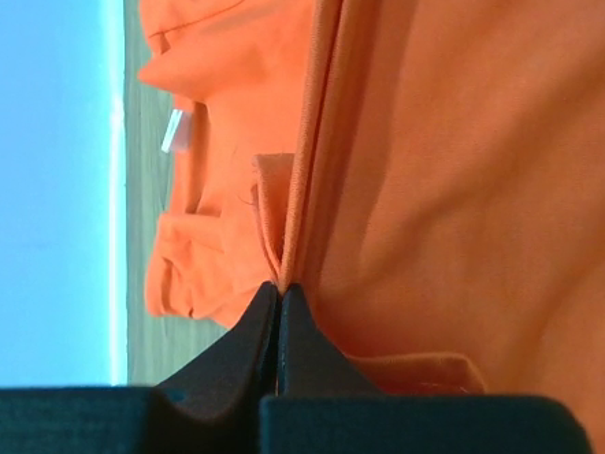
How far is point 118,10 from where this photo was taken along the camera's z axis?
0.439m

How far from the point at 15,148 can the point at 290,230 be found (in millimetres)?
376

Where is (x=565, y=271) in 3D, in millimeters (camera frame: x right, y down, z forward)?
(74, 13, 150)

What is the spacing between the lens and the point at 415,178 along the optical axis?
5.71 inches

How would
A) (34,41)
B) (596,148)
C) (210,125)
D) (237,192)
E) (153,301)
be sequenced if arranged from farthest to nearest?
1. (34,41)
2. (153,301)
3. (210,125)
4. (237,192)
5. (596,148)

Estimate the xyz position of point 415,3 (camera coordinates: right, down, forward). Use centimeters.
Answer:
(3.1, -6.1, 14.6)

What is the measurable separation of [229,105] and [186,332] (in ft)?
0.583

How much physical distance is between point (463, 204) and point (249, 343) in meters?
0.077

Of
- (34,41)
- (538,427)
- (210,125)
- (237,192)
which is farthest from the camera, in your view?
(34,41)

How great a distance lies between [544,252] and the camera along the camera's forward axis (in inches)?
5.85

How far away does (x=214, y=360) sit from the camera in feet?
0.295

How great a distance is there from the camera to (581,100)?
140 mm

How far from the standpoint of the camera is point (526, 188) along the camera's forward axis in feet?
0.479

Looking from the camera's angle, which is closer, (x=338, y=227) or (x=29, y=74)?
(x=338, y=227)

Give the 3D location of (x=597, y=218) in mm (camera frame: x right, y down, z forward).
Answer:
(81, -2, 146)

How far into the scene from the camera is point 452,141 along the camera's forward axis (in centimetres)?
14.5

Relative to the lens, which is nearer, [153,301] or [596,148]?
[596,148]

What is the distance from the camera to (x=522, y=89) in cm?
14.0

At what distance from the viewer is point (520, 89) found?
14.0 centimetres

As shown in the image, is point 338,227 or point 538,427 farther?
point 338,227

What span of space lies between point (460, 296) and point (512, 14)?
0.077 m

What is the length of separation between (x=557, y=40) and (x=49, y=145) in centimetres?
41.6

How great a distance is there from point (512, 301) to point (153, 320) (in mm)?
339
